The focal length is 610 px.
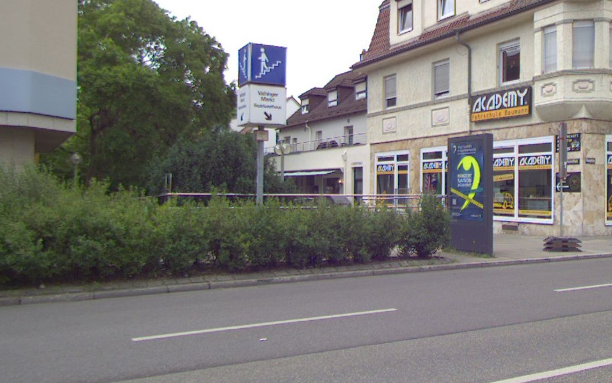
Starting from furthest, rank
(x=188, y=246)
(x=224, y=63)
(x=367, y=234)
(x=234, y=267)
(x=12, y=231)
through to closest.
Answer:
(x=224, y=63) → (x=367, y=234) → (x=234, y=267) → (x=188, y=246) → (x=12, y=231)

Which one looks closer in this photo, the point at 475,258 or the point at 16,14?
the point at 475,258

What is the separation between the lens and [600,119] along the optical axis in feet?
59.3

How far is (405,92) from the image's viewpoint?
26.4 m

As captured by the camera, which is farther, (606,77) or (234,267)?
(606,77)

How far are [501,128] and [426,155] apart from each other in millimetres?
4589

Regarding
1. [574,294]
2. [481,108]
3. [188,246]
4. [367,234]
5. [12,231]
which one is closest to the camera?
[574,294]

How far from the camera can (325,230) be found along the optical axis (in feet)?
36.2

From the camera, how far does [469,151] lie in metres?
13.3

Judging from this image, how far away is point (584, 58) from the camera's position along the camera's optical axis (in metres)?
17.8

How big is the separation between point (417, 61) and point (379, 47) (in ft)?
10.4

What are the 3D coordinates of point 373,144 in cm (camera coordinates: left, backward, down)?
(-324, -2873, -212)

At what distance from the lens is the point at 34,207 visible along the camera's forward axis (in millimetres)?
9364

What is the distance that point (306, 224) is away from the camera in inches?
433

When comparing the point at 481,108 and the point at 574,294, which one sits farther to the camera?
the point at 481,108

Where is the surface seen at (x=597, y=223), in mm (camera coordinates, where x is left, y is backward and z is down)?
(-9024, -18109, 954)

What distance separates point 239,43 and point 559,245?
8.59 m

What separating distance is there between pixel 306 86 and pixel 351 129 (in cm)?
996

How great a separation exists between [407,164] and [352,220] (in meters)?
15.6

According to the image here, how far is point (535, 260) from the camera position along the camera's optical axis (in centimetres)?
1234

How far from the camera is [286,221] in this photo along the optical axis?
10737 millimetres

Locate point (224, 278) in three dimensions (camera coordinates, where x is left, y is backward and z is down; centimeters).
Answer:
(125, -993, 131)

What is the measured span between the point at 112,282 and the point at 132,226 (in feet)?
2.71
